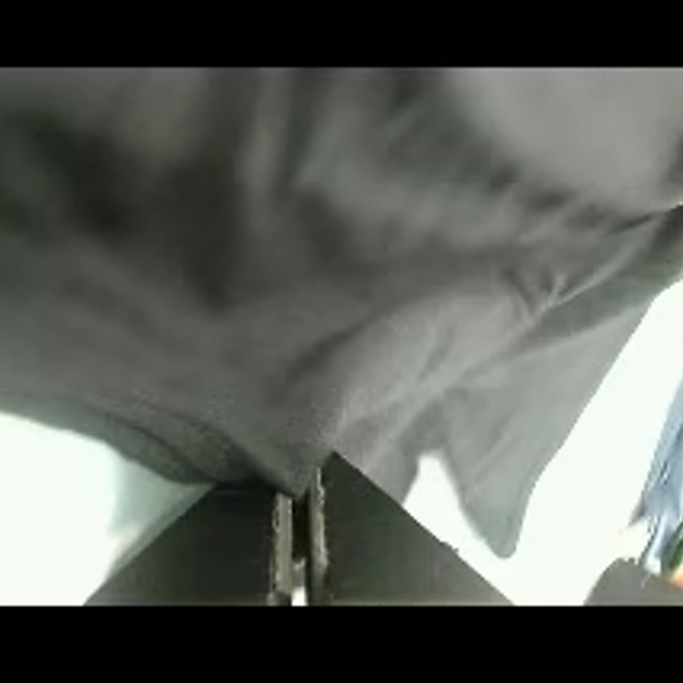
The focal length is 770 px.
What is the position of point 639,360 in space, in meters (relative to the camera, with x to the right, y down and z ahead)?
(0.224, 0.015, 0.588)

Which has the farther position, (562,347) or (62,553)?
(562,347)

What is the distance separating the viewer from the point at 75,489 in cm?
23.9

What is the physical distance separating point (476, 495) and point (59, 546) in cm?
26.9

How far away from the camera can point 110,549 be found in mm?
259

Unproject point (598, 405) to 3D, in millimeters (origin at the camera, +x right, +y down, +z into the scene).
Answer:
(182, 46, 554)

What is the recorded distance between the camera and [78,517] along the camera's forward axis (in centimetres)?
24.4

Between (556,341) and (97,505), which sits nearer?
(97,505)

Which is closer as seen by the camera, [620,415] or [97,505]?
[97,505]

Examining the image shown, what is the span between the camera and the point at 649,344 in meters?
0.59

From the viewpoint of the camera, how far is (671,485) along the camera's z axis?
2.444ft

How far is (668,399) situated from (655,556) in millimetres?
185

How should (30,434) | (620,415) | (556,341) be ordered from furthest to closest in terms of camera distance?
(620,415)
(556,341)
(30,434)

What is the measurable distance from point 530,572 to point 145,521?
0.39 meters

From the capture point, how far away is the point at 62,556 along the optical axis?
0.802 feet

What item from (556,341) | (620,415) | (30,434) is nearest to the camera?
(30,434)

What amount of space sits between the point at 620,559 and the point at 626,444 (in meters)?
0.14

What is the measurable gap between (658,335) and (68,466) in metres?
0.49

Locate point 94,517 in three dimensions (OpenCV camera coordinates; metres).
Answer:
(-0.081, 0.058, 0.249)

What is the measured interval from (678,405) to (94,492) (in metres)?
0.59

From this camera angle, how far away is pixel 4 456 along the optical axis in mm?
216

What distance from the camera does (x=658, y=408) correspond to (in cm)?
66.7

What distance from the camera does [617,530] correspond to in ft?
2.30
